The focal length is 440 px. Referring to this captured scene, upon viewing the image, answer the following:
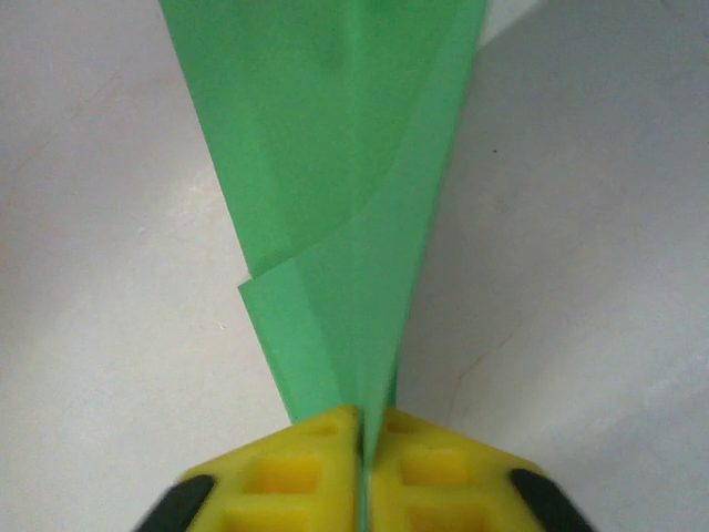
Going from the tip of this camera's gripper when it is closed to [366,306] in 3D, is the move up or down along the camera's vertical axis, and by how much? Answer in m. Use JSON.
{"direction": "up", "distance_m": 0.025}

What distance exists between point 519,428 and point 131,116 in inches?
5.32

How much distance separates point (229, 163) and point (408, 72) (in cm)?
5.3

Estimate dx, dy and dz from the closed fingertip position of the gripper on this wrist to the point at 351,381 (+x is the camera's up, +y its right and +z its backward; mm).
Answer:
(6, -2, -16)

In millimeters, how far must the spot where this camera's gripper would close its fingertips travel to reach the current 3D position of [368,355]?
20

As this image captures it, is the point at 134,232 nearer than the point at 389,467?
No

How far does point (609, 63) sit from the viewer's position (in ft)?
0.328

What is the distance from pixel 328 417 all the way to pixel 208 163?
7.7 cm

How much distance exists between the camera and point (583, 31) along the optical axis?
0.101m

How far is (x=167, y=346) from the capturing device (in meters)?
0.123

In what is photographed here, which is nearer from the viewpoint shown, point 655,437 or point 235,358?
point 655,437

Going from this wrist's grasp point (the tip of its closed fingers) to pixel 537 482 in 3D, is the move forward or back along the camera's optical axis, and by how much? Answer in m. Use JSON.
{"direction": "back", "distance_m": 0.033}

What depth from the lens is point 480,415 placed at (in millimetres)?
105

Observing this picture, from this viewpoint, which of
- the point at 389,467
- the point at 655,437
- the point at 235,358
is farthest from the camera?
the point at 235,358

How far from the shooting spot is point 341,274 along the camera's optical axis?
11.1 cm

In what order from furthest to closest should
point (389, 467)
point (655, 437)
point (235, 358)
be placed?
point (235, 358)
point (655, 437)
point (389, 467)

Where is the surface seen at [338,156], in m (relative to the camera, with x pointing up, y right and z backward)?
(0.028, -0.004, -0.112)

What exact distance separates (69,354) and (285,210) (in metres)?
0.081

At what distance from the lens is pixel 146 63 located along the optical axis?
0.413 feet

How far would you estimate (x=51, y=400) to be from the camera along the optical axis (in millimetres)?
131

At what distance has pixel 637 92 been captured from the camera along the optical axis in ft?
0.324

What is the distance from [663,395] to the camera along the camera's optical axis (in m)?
0.097

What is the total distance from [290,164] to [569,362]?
0.084m

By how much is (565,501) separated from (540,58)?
9.4cm

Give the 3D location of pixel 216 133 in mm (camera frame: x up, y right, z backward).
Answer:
(36, -38, -120)

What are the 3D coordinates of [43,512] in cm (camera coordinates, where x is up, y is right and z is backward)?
(-7.5, -9.5, -13.2)
